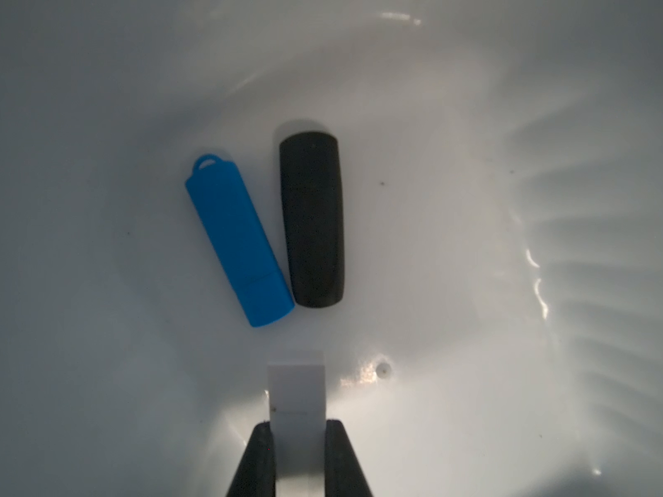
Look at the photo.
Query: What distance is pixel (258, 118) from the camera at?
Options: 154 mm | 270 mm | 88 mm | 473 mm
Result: 88 mm
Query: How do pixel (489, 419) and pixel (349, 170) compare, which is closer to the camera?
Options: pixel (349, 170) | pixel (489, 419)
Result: pixel (349, 170)
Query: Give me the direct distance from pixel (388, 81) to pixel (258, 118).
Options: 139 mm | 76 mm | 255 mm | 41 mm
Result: 41 mm
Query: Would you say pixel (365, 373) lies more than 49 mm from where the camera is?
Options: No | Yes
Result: Yes
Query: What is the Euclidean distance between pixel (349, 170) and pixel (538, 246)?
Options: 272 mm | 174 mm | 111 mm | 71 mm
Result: 71 mm
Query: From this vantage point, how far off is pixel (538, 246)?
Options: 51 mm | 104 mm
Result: 104 mm
